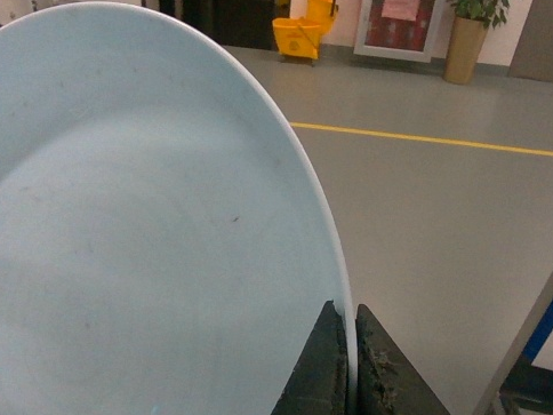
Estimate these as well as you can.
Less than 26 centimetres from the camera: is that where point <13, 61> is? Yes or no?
Yes
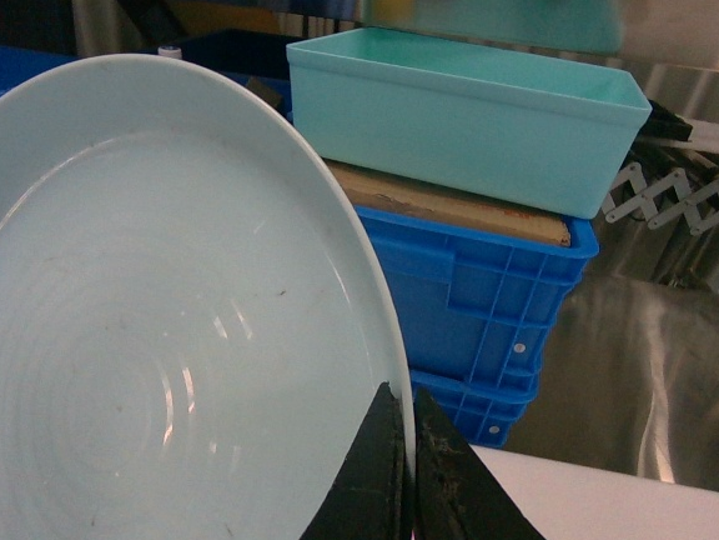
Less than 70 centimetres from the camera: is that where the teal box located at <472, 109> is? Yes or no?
Yes
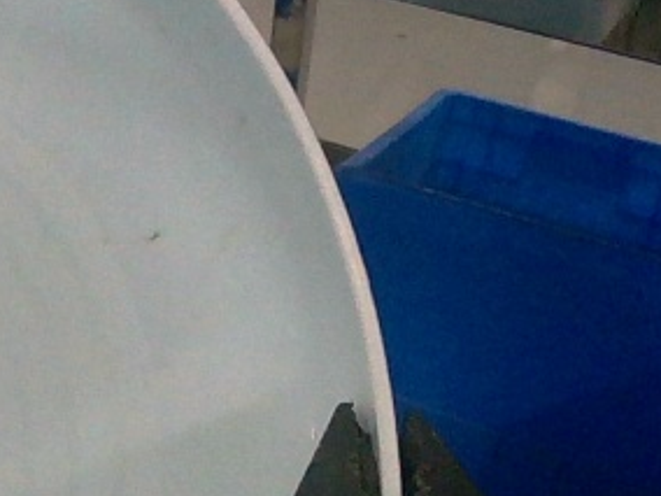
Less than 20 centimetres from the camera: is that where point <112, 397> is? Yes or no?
Yes
